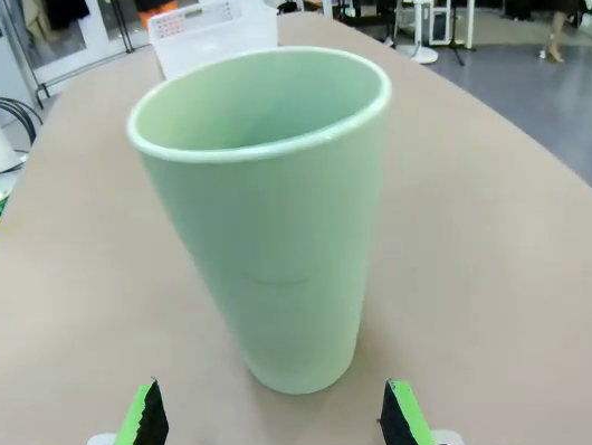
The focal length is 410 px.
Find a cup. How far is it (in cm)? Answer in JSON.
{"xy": [276, 226], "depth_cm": 11.6}
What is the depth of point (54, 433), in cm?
21.7
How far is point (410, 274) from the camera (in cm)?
26.4
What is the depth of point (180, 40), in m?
0.55
